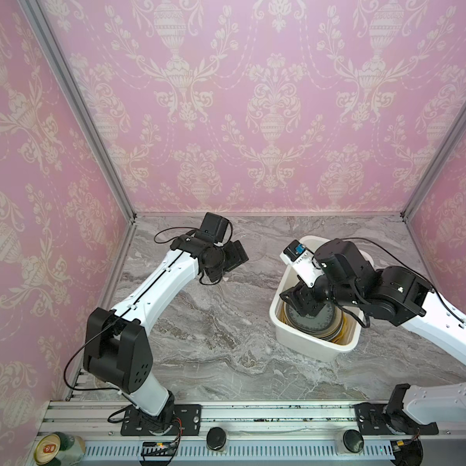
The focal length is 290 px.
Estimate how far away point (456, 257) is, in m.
0.985
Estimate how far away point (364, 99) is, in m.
0.898
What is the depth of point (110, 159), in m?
1.057
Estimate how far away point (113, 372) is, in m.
0.454
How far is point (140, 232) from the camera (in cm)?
118.7
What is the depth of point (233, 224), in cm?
121.3
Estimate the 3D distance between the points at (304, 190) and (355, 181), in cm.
20.2
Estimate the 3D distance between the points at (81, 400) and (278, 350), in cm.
56.3
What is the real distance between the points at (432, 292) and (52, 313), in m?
0.916
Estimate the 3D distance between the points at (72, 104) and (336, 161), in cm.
88.3
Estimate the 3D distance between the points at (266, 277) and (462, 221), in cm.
68.5
